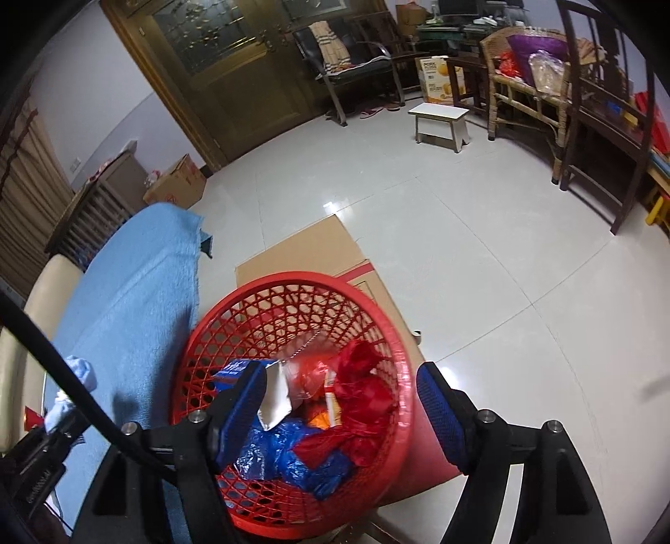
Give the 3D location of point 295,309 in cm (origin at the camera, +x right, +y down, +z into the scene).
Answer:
(-4.7, 1.6, 28.1)

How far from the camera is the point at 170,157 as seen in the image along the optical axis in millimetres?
1845

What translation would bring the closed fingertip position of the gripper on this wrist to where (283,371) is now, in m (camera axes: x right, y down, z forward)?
(-0.056, 0.040, 0.115)

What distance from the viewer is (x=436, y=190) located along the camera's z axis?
1042 millimetres

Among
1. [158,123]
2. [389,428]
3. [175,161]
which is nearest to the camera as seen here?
[389,428]

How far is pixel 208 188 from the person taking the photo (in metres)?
2.025

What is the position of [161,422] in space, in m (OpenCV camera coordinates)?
(-0.173, 0.124, 0.184)

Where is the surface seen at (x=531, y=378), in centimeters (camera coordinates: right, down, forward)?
(55.4, 23.9, 56.0)

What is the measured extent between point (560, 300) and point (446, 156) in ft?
3.102

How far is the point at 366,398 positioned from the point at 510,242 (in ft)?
2.972

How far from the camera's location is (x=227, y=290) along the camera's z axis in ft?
3.819

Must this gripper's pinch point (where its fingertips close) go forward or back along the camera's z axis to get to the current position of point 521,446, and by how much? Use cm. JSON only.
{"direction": "back", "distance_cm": 7.3}

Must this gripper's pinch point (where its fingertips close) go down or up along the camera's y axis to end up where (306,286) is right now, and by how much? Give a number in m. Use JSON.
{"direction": "up", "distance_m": 0.045}

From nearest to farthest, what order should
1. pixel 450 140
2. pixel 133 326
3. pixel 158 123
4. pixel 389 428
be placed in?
pixel 389 428 < pixel 133 326 < pixel 450 140 < pixel 158 123

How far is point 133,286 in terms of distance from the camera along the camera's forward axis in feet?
0.928

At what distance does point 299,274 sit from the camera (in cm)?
25.0

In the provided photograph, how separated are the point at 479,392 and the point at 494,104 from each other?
1.440 meters

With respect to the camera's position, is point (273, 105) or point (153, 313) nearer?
point (153, 313)

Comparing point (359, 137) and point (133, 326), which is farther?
point (359, 137)

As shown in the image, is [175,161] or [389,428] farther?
[175,161]

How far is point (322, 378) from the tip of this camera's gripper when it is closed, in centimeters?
15.0

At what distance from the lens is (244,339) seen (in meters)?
0.291

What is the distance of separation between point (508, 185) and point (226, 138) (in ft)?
7.802

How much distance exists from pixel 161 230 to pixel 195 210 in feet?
6.144

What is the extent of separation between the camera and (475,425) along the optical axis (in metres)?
0.068

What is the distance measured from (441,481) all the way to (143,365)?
0.331 m

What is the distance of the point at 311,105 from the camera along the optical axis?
6.563 feet
